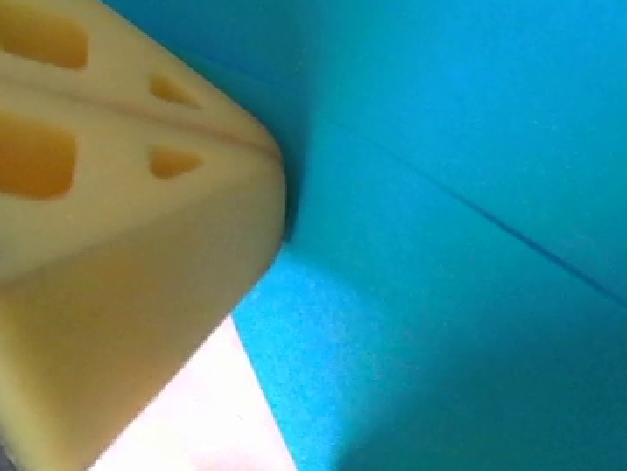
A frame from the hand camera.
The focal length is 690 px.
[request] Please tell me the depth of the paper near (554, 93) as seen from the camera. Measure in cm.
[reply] 5.6 cm
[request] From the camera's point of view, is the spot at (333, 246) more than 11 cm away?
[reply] no
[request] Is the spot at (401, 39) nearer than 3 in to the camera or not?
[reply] yes
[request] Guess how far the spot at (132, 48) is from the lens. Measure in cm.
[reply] 7.7 cm
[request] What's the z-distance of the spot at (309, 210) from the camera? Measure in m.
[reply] 0.080 m
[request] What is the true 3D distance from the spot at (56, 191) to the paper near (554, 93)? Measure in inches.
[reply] 1.8 in
